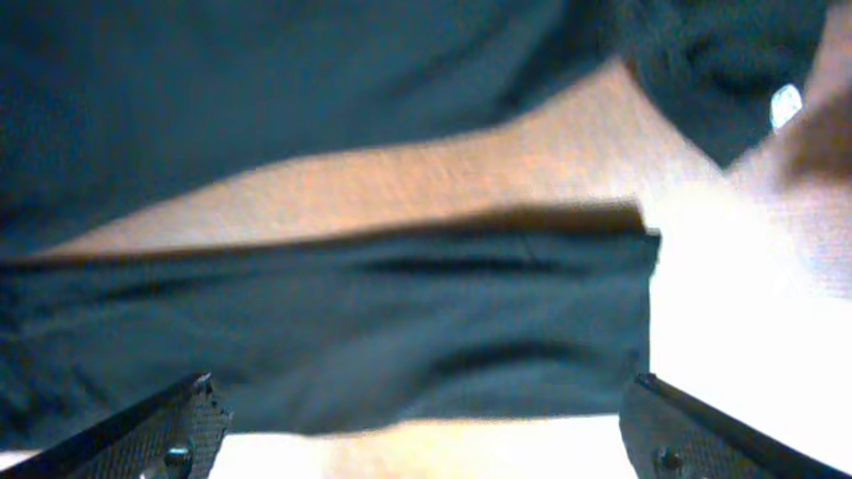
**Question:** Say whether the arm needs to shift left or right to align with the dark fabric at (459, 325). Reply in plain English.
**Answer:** To reach the dark fabric at (459, 325), the hand has to go right.

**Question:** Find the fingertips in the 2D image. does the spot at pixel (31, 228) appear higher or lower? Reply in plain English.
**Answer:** In the 2D image, the spot at pixel (31, 228) appears higher than the fingertips.

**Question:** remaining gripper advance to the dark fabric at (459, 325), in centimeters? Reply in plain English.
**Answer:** The gripper's remaining advance to be level with the dark fabric at (459, 325) is 14.3 centimeters.

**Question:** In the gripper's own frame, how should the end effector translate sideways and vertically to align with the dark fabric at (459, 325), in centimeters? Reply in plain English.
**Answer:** Aligning the claw with the dark fabric at (459, 325) in the gripper's own frame takes 2.2 centimeters to the right and 8.4 centimeters down.

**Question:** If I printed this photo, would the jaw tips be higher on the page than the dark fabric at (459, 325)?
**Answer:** No.

